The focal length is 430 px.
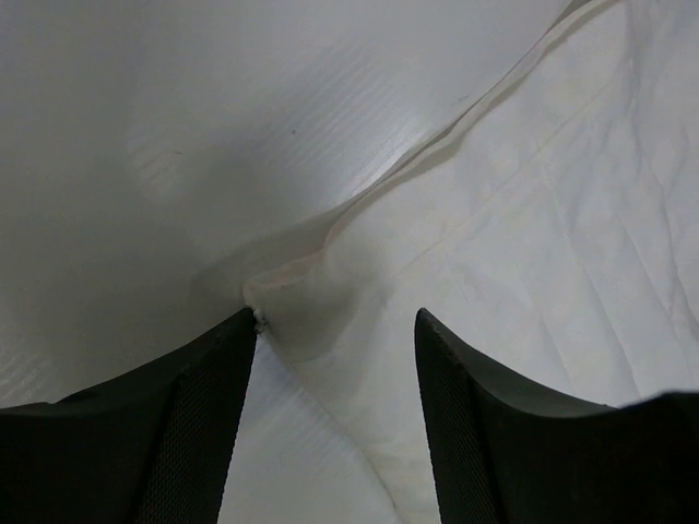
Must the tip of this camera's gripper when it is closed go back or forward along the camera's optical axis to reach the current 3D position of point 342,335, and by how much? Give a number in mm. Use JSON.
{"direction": "forward", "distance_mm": 25}

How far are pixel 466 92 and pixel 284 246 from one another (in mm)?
99

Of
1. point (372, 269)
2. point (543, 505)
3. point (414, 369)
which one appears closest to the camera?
point (543, 505)

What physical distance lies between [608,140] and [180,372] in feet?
0.820

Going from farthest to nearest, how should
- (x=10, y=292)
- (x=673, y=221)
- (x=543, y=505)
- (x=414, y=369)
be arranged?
(x=673, y=221)
(x=414, y=369)
(x=10, y=292)
(x=543, y=505)

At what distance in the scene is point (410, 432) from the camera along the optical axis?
0.711ft

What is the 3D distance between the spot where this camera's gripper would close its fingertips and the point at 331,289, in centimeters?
1.8

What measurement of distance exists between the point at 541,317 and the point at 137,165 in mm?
222

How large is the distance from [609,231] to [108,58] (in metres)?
0.269

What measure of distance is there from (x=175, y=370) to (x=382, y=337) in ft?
0.365

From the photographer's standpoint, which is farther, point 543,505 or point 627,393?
point 627,393

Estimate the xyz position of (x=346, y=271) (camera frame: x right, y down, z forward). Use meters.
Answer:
(-0.001, 0.002, 0.167)

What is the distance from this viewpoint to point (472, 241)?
20.1cm

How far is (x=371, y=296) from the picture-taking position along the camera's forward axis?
177 mm

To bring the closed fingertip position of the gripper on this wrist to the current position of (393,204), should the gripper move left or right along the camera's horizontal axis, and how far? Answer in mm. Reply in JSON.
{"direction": "right", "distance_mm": 24}

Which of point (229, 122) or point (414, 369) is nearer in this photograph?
point (229, 122)

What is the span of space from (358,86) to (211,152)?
0.185ft

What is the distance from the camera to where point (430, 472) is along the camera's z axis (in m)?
0.234

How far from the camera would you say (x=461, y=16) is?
164 mm

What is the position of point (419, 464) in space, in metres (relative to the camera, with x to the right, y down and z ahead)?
(0.038, 0.106, 0.228)

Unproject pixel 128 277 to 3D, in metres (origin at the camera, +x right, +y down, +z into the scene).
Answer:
(-0.065, 0.003, 0.126)

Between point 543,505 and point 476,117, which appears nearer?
point 543,505

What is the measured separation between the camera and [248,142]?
0.438 feet

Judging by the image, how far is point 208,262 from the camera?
0.137 m

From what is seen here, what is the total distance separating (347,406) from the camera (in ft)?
0.616

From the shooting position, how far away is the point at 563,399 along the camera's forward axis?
2.86 inches

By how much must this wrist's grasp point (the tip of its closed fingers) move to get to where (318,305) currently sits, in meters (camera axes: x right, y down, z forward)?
(-0.006, -0.002, 0.015)
